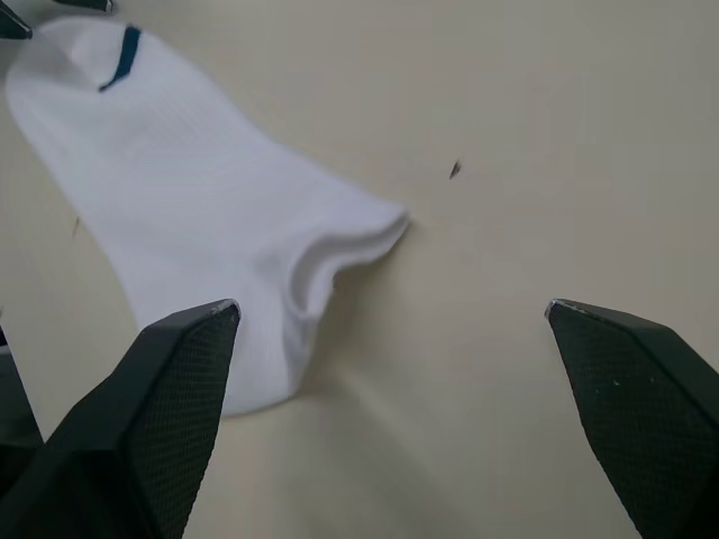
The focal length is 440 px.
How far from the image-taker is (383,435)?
0.118 meters

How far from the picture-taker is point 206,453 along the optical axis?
0.079 m

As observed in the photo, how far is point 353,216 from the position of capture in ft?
0.488

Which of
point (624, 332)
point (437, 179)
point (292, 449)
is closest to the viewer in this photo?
point (624, 332)

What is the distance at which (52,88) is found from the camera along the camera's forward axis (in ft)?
0.724

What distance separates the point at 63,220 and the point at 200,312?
13.3 cm

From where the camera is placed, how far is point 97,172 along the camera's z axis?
0.188 m

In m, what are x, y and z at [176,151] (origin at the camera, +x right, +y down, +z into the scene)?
(-0.077, -0.048, 0.183)

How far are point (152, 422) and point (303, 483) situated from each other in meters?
0.066

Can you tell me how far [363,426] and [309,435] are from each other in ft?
0.050

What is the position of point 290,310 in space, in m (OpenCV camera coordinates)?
(-0.022, 0.014, 0.137)

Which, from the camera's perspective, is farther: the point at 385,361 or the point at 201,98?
the point at 201,98

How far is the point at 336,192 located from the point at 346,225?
15mm

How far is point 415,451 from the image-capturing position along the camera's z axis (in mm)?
115

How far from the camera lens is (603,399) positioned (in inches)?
3.12

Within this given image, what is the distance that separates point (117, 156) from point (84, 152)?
19 millimetres

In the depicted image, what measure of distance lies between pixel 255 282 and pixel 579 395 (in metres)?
0.098

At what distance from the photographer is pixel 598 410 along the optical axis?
0.265 feet

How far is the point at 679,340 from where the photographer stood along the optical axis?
2.80 inches

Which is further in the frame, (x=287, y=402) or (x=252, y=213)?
(x=252, y=213)

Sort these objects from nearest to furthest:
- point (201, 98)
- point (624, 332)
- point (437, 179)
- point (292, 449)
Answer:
1. point (624, 332)
2. point (292, 449)
3. point (437, 179)
4. point (201, 98)

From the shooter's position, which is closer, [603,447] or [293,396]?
[603,447]

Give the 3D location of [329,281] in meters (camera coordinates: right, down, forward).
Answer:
(-0.010, 0.005, 0.140)
